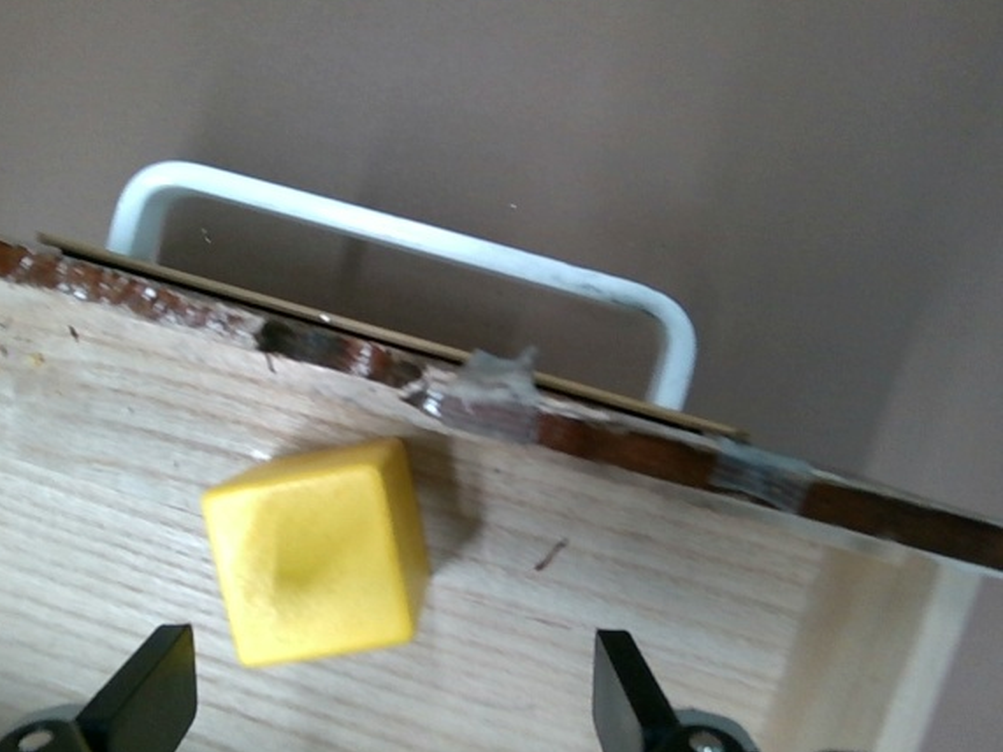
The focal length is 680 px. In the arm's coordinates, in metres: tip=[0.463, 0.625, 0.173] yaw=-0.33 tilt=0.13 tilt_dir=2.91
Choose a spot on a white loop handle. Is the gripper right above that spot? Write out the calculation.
White loop handle: pixel (162, 183)
Going straight down, the gripper lands at: (410, 619)
Error right in the picture ≈ -0.073 m
Error up in the picture ≈ 0.117 m
Picture right, in the arm's axes = (cos(yaw), sin(yaw)) = (cos(-0.33), sin(-0.33)) = (0.946, -0.324)
Picture up, in the arm's axes = (-sin(yaw), cos(yaw)) = (0.324, 0.946)
Move = error right × picture right + error up × picture up = -0.073 × (0.946, -0.324) + 0.117 × (0.324, 0.946) = (-0.031, 0.134) m
New position = tip + move = (0.463, 0.625) + (-0.031, 0.134) = (0.432, 0.759) m
Distance to move = √((-0.031)² + 0.134²) = 0.138 m
Lined up (within 0.02 m)? 0.138 ≥ 0.02, so no
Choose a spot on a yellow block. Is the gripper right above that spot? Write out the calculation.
Yellow block: pixel (322, 561)
Going straight down, the gripper lands at: (410, 619)
Error right in the picture ≈ -0.023 m
Error up in the picture ≈ 0.015 m
Picture right, in the arm's axes = (cos(yaw), sin(yaw)) = (cos(-0.33), sin(-0.33)) = (0.946, -0.324)
Picture up, in the arm's axes = (-sin(yaw), cos(yaw)) = (0.324, 0.946)
Move = error right × picture right + error up × picture up = -0.023 × (0.946, -0.324) + 0.015 × (0.324, 0.946) = (-0.017, 0.022) m
New position = tip + move = (0.463, 0.625) + (-0.017, 0.022) = (0.446, 0.647) m
Distance to move = √((-0.017)² + 0.022²) = 0.028 m
Lined up (within 0.02 m)? 0.028 ≥ 0.02, so no
